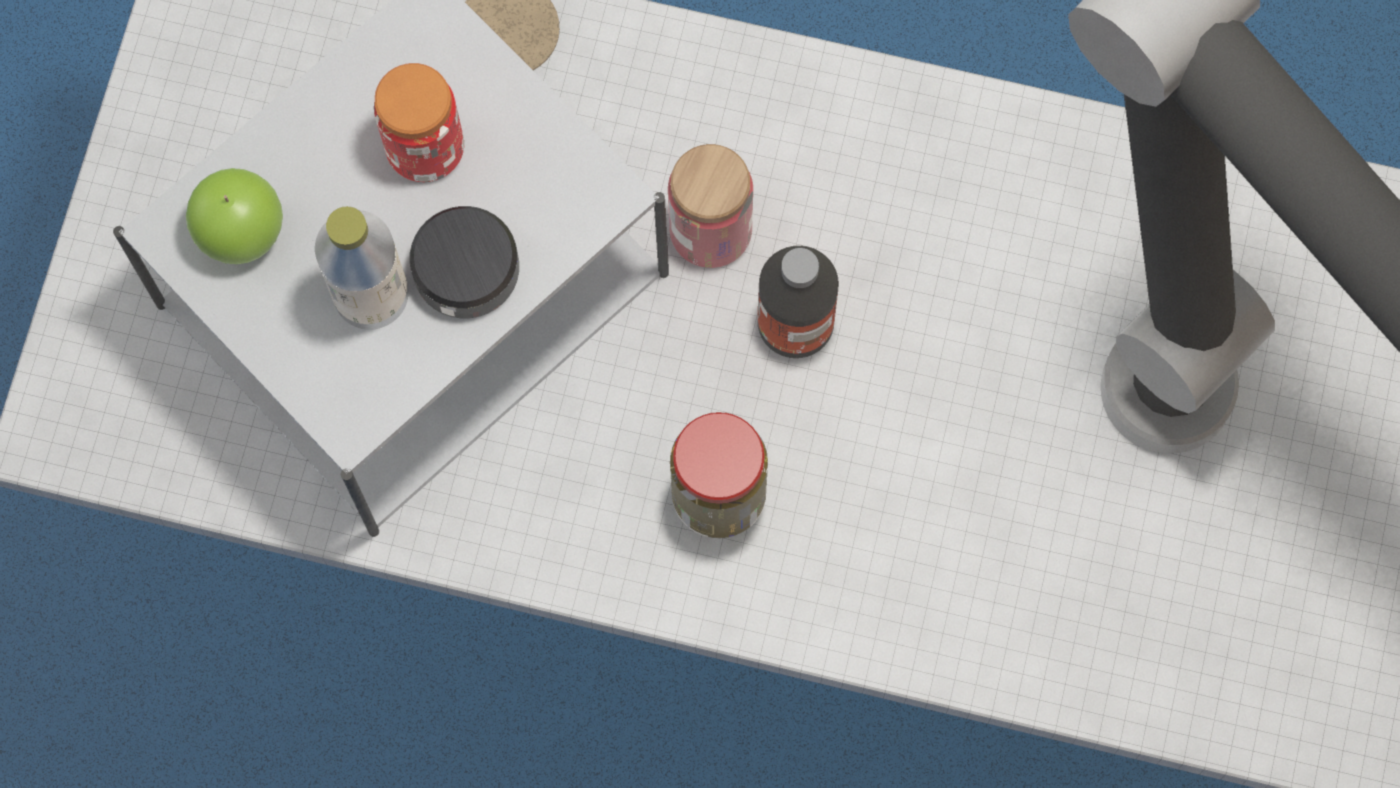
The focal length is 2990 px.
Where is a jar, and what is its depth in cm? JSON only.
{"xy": [718, 475], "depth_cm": 239.5}
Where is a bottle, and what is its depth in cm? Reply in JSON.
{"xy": [361, 268], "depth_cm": 224.4}
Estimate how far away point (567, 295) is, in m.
2.560
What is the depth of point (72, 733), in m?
3.277
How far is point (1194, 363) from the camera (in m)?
2.342
